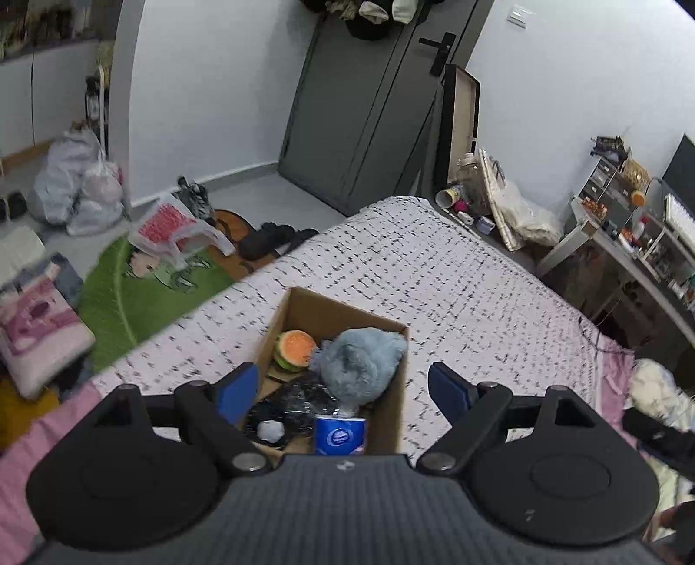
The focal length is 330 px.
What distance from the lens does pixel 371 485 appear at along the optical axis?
0.176 feet

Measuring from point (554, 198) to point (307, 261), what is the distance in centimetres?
102.9

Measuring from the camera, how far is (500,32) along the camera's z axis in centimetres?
82.7

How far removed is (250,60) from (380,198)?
88.1 cm

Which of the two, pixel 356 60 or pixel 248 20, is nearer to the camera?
pixel 248 20

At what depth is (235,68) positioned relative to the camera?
3.457 ft

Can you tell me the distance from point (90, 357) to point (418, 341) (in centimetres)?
83.2

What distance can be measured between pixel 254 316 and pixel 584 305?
114.5 centimetres

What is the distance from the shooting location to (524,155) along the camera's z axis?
1025 mm

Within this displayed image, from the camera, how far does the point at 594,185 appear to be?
80.2 cm

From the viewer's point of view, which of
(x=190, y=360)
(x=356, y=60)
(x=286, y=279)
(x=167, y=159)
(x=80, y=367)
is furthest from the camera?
(x=356, y=60)

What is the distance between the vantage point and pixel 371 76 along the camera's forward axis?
3.968 feet

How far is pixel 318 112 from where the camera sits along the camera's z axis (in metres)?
1.442

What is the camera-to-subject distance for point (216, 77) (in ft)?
3.353

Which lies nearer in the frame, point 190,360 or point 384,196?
point 190,360

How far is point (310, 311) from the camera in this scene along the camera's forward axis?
1.288ft

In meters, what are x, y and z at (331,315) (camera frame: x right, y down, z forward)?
(-0.016, 0.030, 0.391)

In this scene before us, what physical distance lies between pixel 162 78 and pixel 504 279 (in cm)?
126.8

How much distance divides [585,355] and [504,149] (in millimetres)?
843

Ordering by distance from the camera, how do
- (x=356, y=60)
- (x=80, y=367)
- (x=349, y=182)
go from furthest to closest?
(x=349, y=182) > (x=356, y=60) > (x=80, y=367)

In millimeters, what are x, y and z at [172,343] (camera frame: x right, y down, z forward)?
(-211, 64, 355)

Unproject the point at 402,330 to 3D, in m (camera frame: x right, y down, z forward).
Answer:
(0.069, 0.047, 0.383)

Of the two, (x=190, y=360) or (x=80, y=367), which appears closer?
(x=190, y=360)
